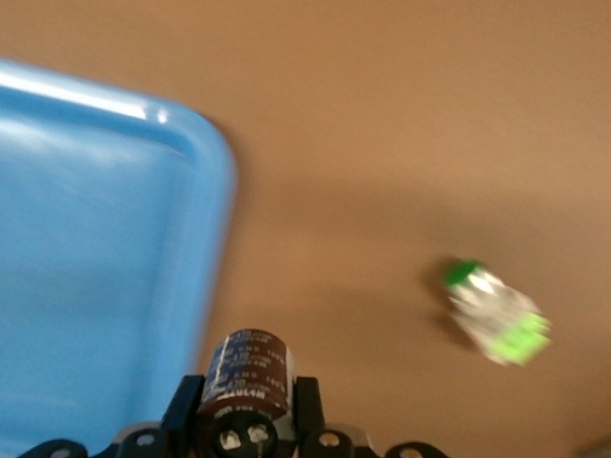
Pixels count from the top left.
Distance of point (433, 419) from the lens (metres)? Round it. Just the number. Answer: 0.32
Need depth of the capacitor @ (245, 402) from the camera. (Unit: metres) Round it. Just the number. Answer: 0.13
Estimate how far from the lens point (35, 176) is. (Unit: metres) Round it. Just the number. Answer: 0.26
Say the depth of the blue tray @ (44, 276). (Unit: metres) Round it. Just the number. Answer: 0.27
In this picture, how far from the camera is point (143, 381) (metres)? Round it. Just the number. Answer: 0.29
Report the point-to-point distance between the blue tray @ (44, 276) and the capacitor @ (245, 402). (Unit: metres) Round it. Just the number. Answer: 0.20
